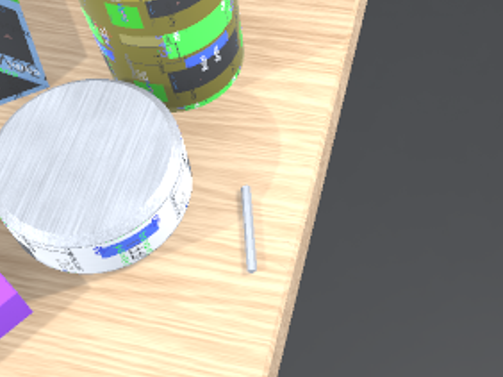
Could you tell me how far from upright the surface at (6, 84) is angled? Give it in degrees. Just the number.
0
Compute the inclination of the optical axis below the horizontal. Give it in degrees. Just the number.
60
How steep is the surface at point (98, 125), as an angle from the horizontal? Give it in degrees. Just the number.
0
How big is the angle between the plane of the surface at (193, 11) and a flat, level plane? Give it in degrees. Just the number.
89
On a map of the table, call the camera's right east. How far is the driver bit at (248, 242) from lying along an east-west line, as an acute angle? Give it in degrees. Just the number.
86
